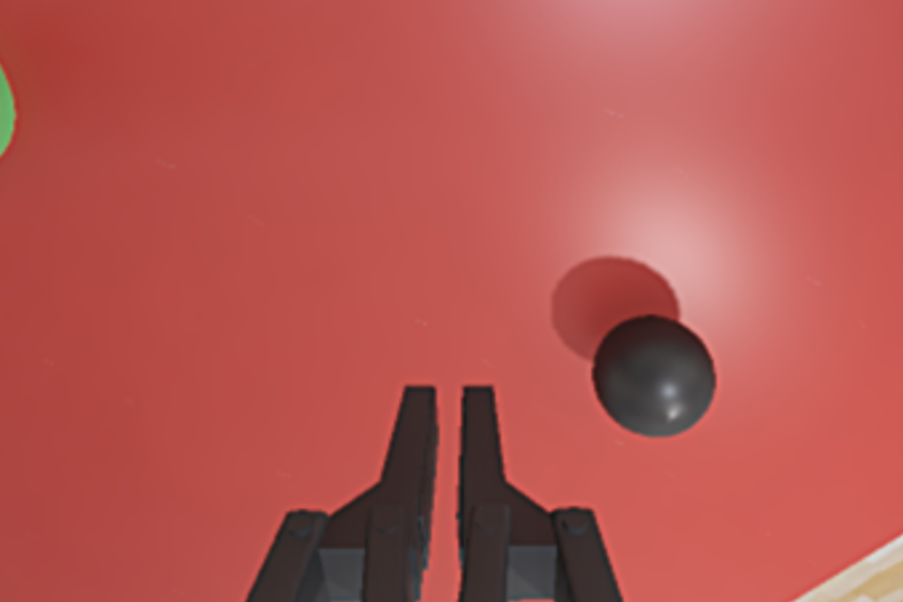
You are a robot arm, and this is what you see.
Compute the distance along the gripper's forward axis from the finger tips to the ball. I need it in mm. Approximately 132 millimeters.
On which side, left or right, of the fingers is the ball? Right.
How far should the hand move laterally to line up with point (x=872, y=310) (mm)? Right by 237 millimeters.
